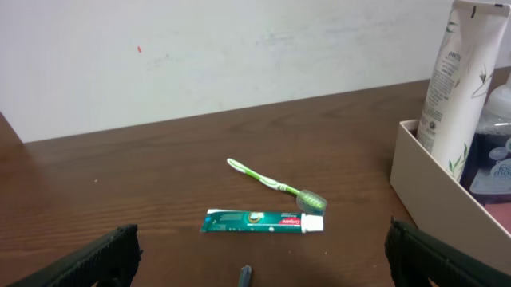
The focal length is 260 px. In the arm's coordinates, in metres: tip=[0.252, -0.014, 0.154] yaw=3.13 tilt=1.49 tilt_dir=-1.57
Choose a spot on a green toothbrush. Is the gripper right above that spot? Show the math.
Green toothbrush: at (311, 202)
Where the gripper would land: below the picture
Gap right in the picture ≈ 0.048 m
Gap up in the picture ≈ 0.163 m
Picture right, in the arm's axes = (cos(yaw), sin(yaw)) = (cos(3.13), sin(3.13)) = (-1.000, 0.012)
Picture up, in the arm's axes = (-sin(yaw), cos(yaw)) = (-0.012, -1.000)
Move = gap right * picture right + gap up * picture up = 0.048 * (-1.000, 0.012) + 0.163 * (-0.012, -1.000) = (-0.050, -0.162) m
Target = tip + move = (0.252, -0.014) + (-0.050, -0.162) = (0.202, -0.176) m
Length of the move = sqrt((-0.050)^2 + (-0.162)^2) = 0.170 m
Lined up (within 0.02 m)? 0.170 >= 0.02, so no
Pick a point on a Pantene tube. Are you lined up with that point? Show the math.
Pantene tube: at (477, 19)
Where the gripper would land: below the picture
Gap right in the picture ≈ 0.176 m
Gap up in the picture ≈ 0.157 m
Picture right, in the arm's axes = (cos(yaw), sin(yaw)) = (cos(3.13), sin(3.13)) = (-1.000, 0.012)
Picture up, in the arm's axes = (-sin(yaw), cos(yaw)) = (-0.012, -1.000)
Move = gap right * picture right + gap up * picture up = 0.176 * (-1.000, 0.012) + 0.157 * (-0.012, -1.000) = (-0.178, -0.155) m
Target = tip + move = (0.252, -0.014) + (-0.178, -0.155) = (0.074, -0.169) m
Length of the move = sqrt((-0.178)^2 + (-0.155)^2) = 0.236 m
Lined up (within 0.02 m)? 0.236 >= 0.02, so no
